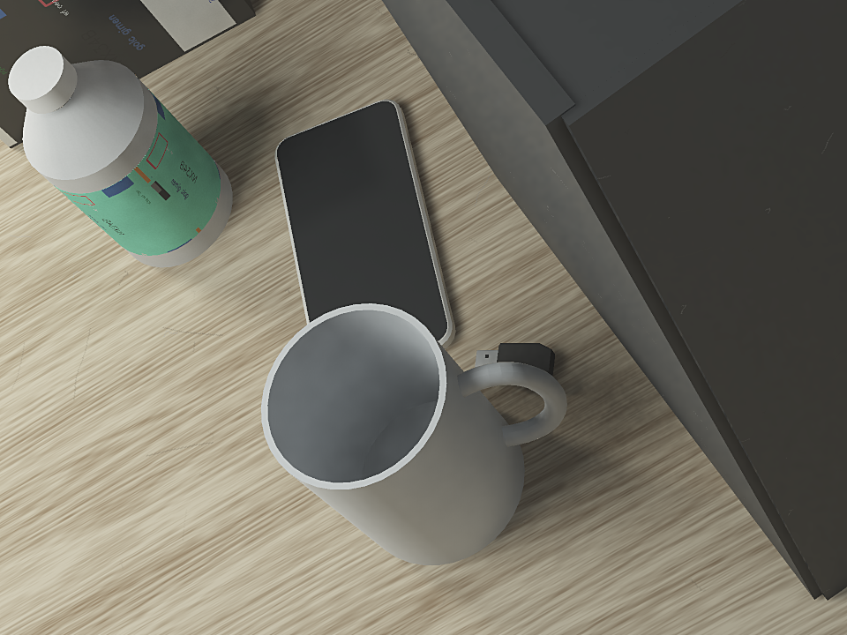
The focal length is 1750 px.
<question>Find the distance between the bottle at <120, 156> and the camera. Give it in inches.</question>
<answer>33.7</answer>
<question>What's the depth to the phone at <362, 219>, in inches?</question>
<answer>35.6</answer>
<question>Is the mug at <379, 410> out past 16 inches from the camera? Reply YES or NO.</question>
<answer>YES</answer>
<question>hey which is further back, the surface at <364, 129> or the surface at <723, 468></question>
<answer>surface at <364, 129></answer>
<question>What is the depth value of the surface at <144, 41>, in inches?</question>
<answer>38.7</answer>
<question>Tell me how far into the scene the surface at <153, 241> sits, measured from the camera. Give it in inches.</question>
<answer>36.1</answer>
<question>closer to camera: the surface at <517, 40> or the surface at <334, 191>?</question>
<answer>surface at <517, 40></answer>
